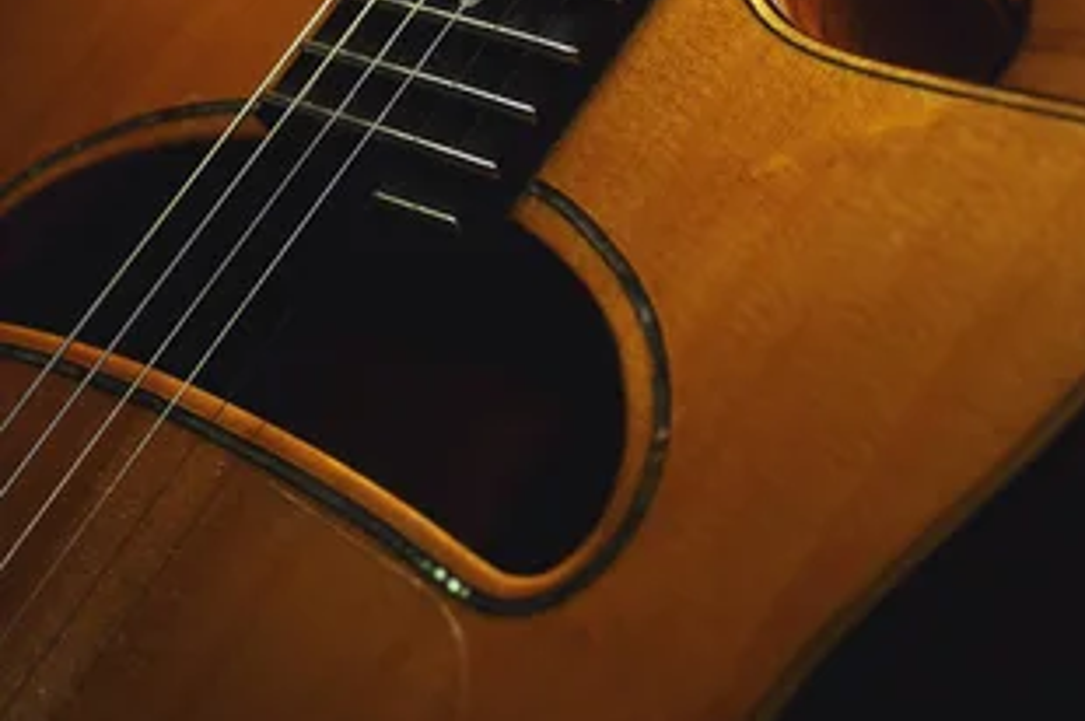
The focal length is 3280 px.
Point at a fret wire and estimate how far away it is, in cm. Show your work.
Location: (383, 131)
Edges: (267, 92), (498, 169)
Apparent size = √((498 - 267)² + (169 - 92)²) = 243 px
Actual size ≈ 5.5 cm
Distance = focal length · actual size / apparent size = 3280 · 5.5 / 243 = 74.2 cm
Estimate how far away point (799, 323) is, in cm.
67.6
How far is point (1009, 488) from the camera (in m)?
0.642
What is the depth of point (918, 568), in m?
0.640
